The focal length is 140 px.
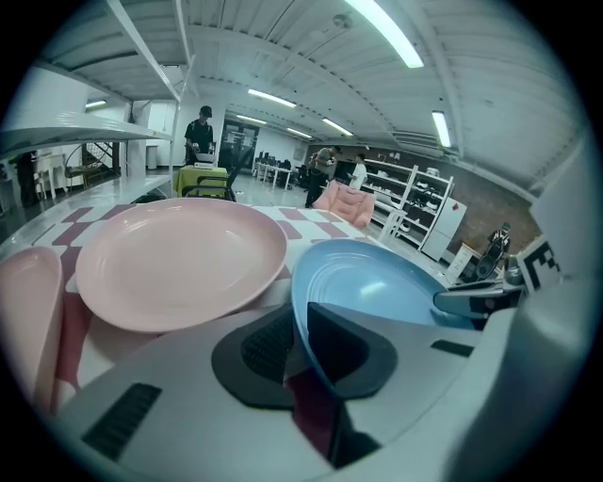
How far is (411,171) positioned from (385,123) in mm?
1467

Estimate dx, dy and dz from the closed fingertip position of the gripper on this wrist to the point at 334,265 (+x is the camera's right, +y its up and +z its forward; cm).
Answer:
(3.8, 1.6, 6.9)

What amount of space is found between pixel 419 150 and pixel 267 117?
5.360m

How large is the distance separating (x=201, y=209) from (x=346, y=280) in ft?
0.885

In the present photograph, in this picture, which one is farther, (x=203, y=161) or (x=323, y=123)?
(x=323, y=123)

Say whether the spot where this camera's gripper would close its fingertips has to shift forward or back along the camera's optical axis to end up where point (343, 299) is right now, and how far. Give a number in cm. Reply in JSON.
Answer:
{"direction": "forward", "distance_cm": 4.0}

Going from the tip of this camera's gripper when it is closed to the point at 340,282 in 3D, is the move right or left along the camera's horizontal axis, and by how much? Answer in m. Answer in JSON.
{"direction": "right", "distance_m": 0.042}

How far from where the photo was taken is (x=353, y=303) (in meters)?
0.150

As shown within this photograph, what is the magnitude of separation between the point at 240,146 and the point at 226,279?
626.9 cm

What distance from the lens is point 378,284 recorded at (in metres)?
0.180

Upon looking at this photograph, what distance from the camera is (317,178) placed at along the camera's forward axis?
9.982 feet

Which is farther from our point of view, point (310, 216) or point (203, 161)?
point (203, 161)

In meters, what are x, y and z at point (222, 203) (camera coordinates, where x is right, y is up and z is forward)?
(-0.143, 0.060, 0.244)

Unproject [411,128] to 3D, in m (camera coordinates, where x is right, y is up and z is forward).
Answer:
(2.837, 2.730, 2.504)

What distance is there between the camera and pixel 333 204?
1772 millimetres

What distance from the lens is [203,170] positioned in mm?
1533

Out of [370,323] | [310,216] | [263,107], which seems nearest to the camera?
[370,323]

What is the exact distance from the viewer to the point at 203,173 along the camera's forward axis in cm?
155.1

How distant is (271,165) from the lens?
16.407 ft

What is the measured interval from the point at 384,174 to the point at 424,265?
2.814 meters

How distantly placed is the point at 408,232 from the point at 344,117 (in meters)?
3.888

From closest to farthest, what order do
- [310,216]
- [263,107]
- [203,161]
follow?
[310,216], [203,161], [263,107]

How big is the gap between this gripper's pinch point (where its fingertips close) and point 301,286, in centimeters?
2.6

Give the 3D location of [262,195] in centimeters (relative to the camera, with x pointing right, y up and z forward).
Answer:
(-94.7, 104.8, 351.8)

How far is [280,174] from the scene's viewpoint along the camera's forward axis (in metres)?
5.176

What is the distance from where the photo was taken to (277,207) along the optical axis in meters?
0.398
